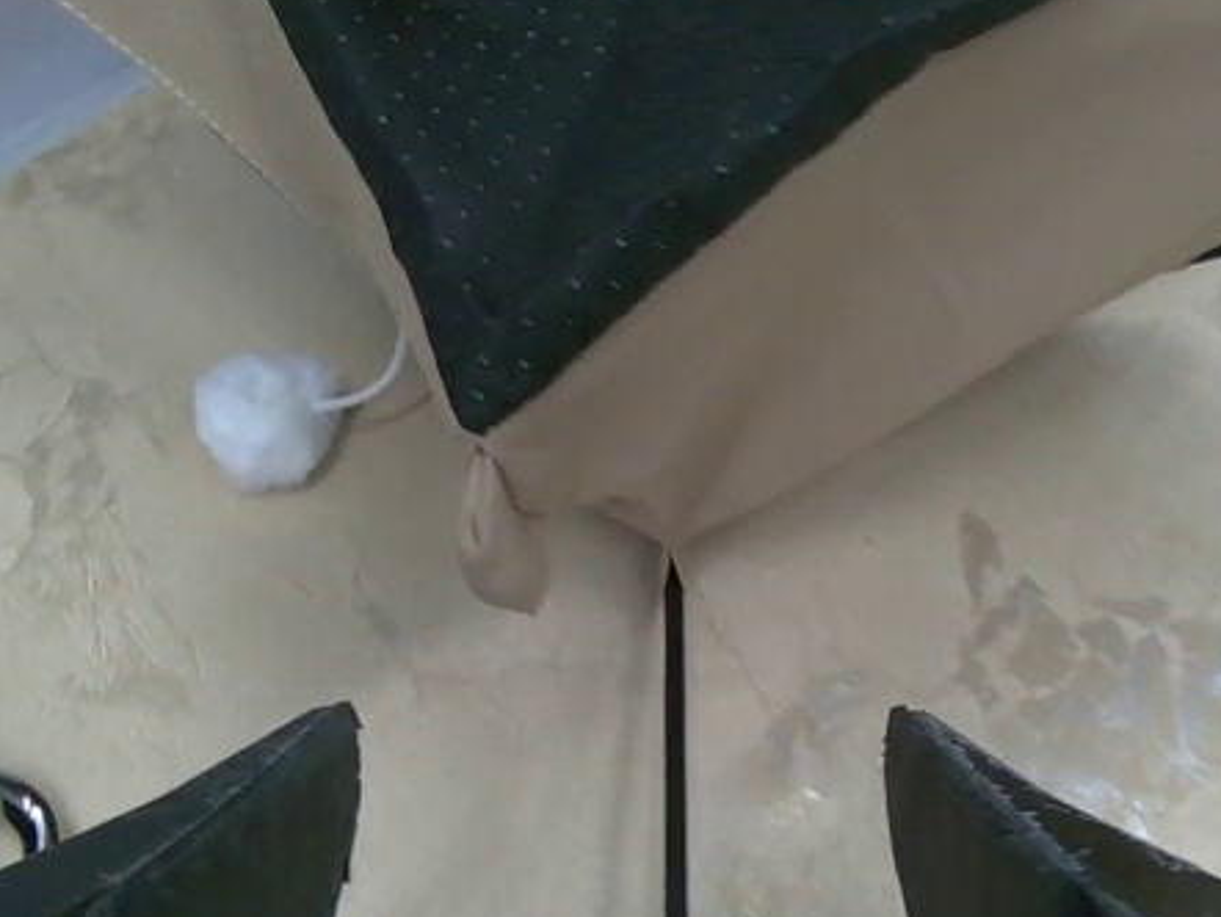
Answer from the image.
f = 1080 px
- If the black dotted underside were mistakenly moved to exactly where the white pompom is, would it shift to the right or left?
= left
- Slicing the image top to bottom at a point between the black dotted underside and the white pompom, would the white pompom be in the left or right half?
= left
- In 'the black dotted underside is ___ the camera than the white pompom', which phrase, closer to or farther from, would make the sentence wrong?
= farther from
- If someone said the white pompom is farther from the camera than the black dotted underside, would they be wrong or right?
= right
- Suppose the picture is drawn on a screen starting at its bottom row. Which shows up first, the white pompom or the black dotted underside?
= the white pompom
